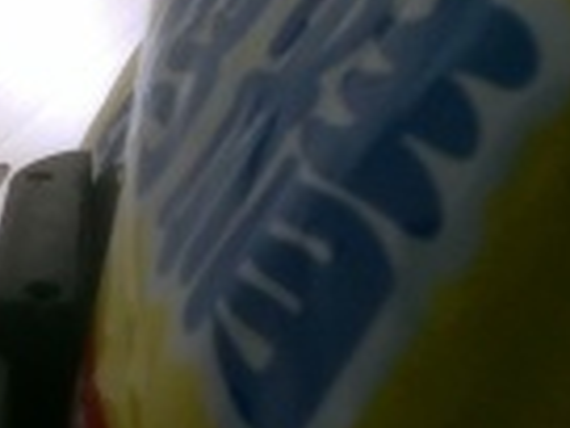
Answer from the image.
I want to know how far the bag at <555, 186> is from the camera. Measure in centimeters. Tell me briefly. That's 5.2 centimeters.
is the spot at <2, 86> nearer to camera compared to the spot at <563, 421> no
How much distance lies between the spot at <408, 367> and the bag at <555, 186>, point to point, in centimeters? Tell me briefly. It comes to 1.3 centimeters.
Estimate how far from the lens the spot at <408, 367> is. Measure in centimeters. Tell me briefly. 5.4 centimeters or so.
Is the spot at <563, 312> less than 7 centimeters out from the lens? yes
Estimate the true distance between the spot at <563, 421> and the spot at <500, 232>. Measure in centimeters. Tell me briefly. That's roughly 1.1 centimeters.
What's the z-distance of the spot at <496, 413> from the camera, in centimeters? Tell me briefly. Its depth is about 5.4 centimeters.
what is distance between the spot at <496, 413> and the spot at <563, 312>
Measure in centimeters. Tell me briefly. My estimate is 0.7 centimeters.
